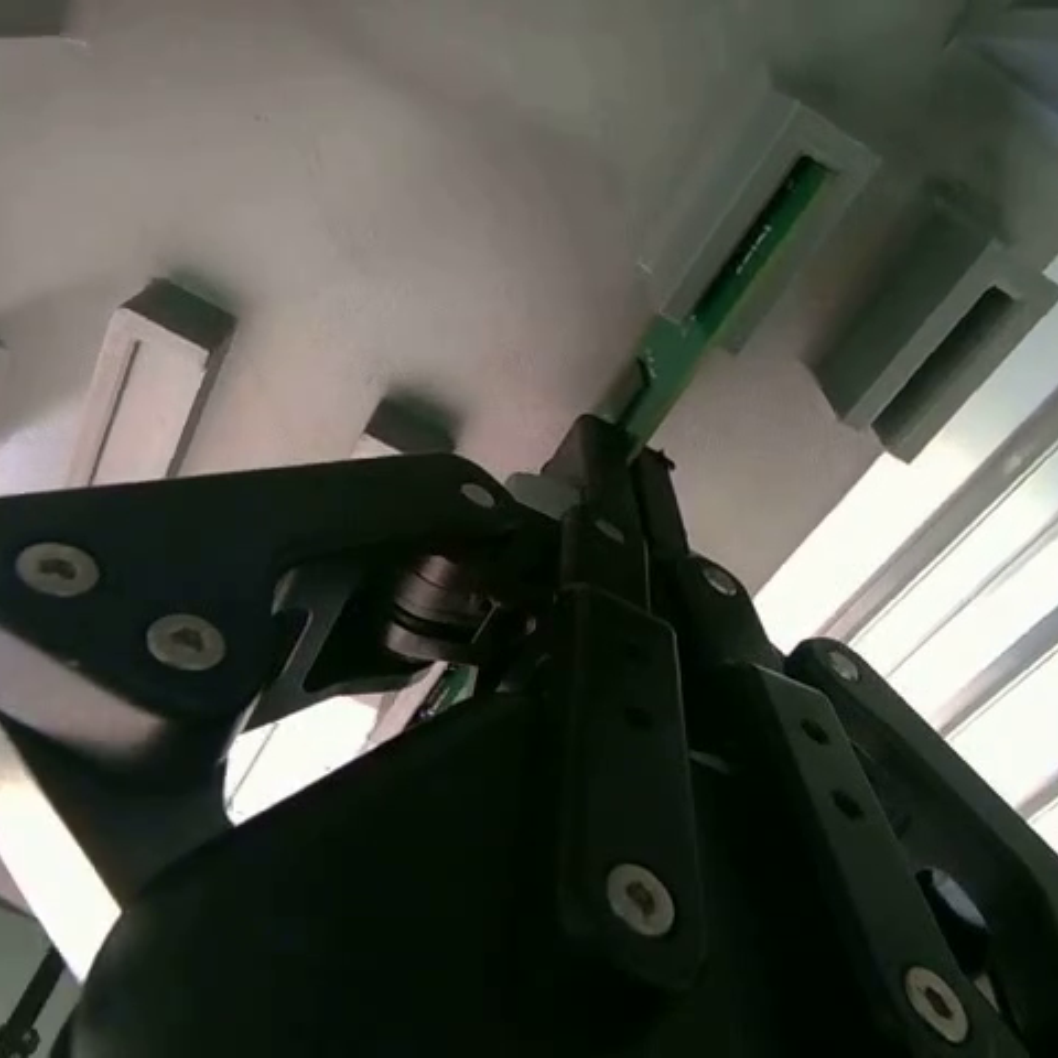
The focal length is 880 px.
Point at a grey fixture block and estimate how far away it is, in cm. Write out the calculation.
Position in the image: (957, 303)
Edge pixels: (867, 427), (999, 242)
Size in pixels = √((999 - 867)² + (427 - 242)²) = 227 px
Real size ≈ 3.3 cm
Depth = focal length · real size / size in pixels = 880 · 3.3 / 227 = 12.8 cm
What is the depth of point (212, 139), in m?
0.146
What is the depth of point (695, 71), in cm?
13.8
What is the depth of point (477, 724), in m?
0.085
